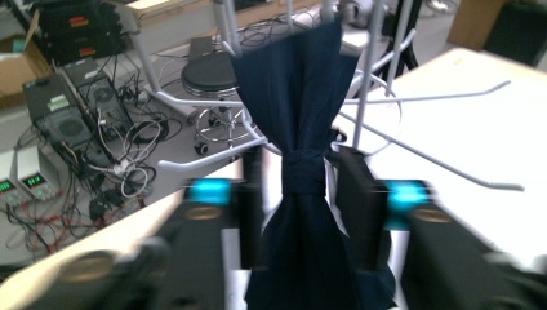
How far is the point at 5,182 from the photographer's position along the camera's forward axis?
3.846 feet

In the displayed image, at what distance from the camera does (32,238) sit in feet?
3.802

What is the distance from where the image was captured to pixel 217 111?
141.3 centimetres

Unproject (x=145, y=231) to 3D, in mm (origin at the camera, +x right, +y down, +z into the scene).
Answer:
(-172, 103, 373)

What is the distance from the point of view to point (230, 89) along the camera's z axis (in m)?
1.060

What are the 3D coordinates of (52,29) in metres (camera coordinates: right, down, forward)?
(-1.585, -0.900, 1.987)

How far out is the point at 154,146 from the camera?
57.37 inches

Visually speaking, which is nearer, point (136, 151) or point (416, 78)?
point (416, 78)

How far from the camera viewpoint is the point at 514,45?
1.738 m

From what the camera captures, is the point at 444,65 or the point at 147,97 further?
the point at 147,97

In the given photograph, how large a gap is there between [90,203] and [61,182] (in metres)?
0.289

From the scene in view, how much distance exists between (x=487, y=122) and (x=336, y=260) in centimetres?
51.9

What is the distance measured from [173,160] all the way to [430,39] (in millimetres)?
2083

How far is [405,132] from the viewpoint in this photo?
18.19 inches

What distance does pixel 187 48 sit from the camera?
229.6cm

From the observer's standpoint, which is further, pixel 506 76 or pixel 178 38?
pixel 178 38

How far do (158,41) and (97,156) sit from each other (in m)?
0.739

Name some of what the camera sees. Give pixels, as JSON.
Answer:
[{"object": "navy tie", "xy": [303, 175]}]
